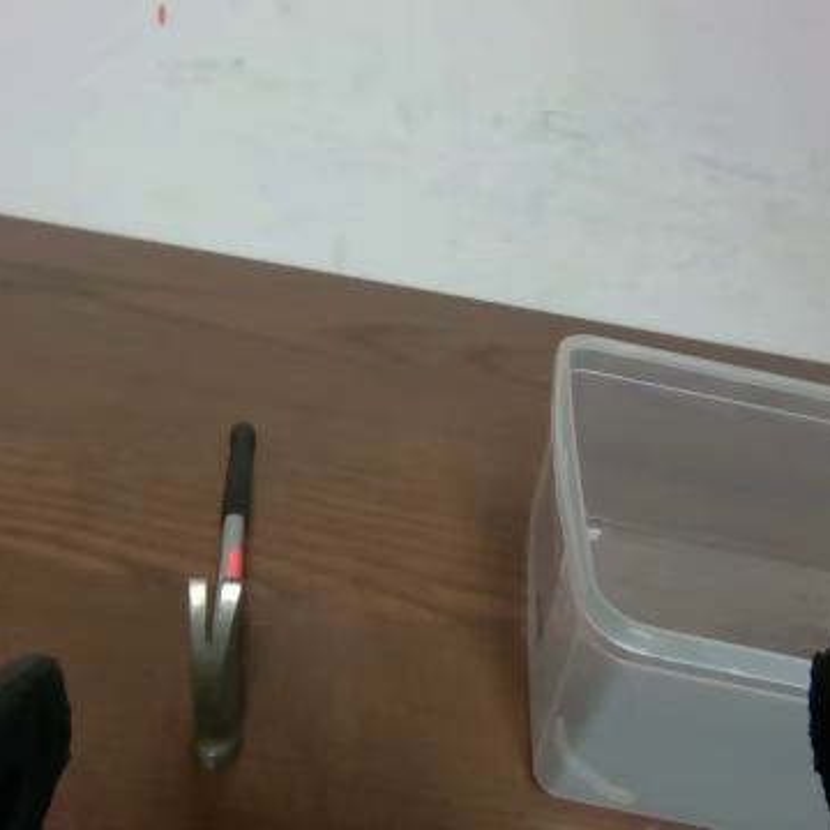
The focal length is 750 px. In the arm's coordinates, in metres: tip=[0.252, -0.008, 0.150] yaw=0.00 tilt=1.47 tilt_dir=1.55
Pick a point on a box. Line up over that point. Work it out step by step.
Box: pixel (773, 515)
Spot straight below the gripper: below the image
Error right in the image ≈ 0.199 m
Error up in the image ≈ 0.239 m
Image right, in the arm's axes = (cos(yaw), sin(yaw)) = (cos(0.00), sin(0.00)) = (1.000, 0.000)
Image up, in the arm's axes = (-sin(yaw), cos(yaw)) = (0.000, 1.000)
Move = error right · image right + error up · image up = 0.199 · (1.000, 0.000) + 0.239 · (0.000, 1.000) = (0.199, 0.239) m
Target = tip + move = (0.252, -0.008) + (0.199, 0.239) = (0.451, 0.231) m
Length of the move = √(0.199² + 0.239²) = 0.311 m
Lined up before moving (within 0.02 m)? 0.311 ≥ 0.02, so no
